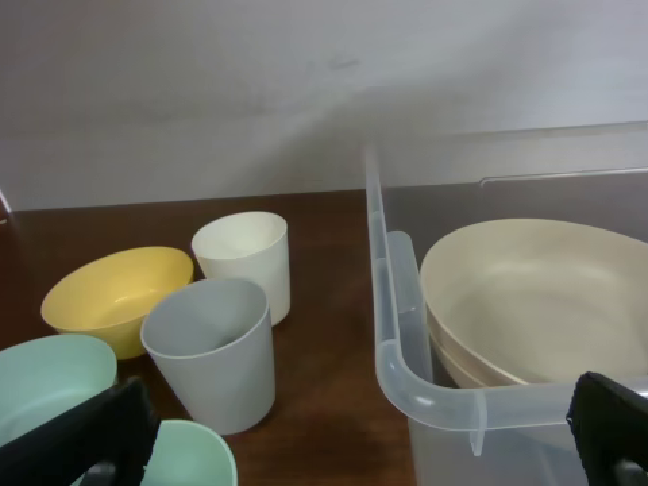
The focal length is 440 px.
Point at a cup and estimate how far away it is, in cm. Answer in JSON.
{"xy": [205, 330], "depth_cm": 29.9}
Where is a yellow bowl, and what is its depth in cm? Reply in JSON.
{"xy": [97, 304], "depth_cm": 39.7}
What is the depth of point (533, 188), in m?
0.386
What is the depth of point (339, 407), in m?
0.303
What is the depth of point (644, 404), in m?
0.076
